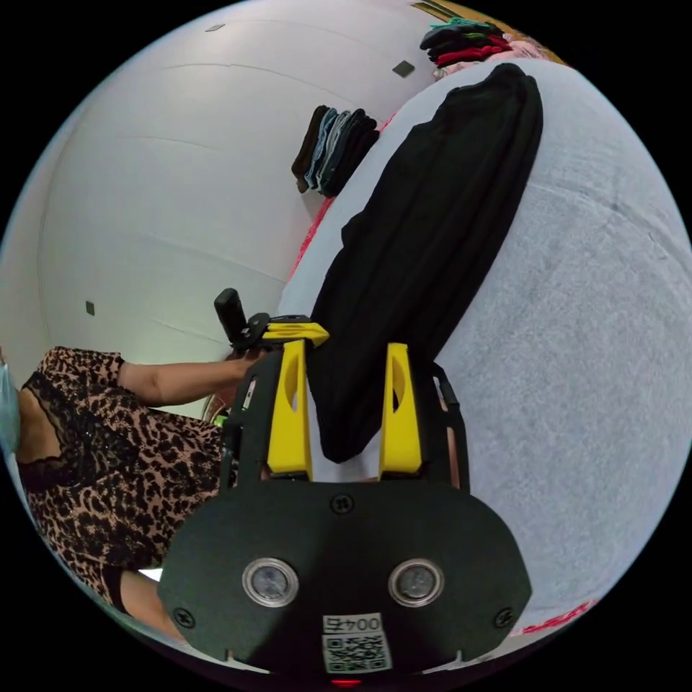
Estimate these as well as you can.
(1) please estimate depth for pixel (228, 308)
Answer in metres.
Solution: about 0.346 m
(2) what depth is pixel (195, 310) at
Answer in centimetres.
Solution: about 120.1 cm
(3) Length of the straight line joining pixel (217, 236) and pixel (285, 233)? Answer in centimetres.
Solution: about 43.4 cm
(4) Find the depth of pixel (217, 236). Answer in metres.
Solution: about 0.960 m
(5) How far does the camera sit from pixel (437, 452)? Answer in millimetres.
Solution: about 63 mm
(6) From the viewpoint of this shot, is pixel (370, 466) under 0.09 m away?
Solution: no
